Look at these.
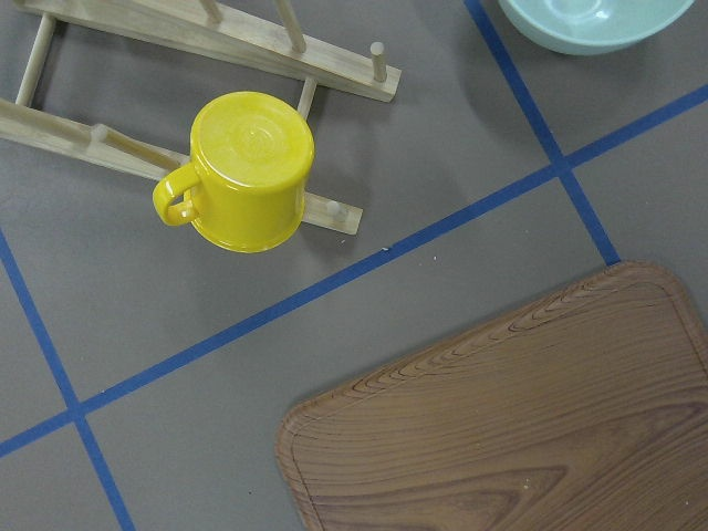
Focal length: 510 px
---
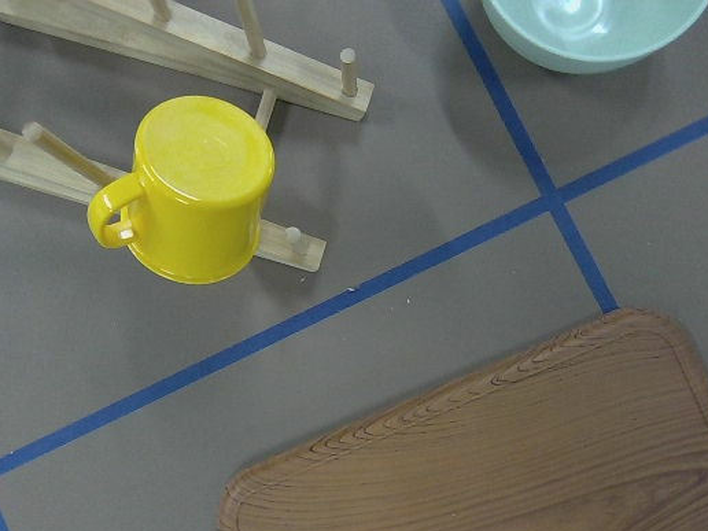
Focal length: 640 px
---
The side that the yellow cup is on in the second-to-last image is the left.
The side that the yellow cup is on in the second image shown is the left.
